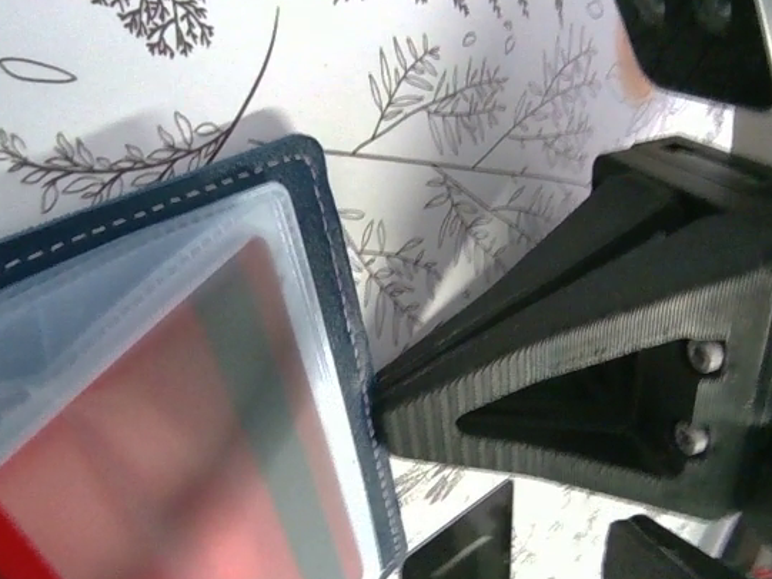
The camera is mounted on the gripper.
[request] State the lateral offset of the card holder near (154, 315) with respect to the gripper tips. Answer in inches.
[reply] Left 1.3 inches.
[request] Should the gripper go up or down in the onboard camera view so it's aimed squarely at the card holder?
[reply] Up.
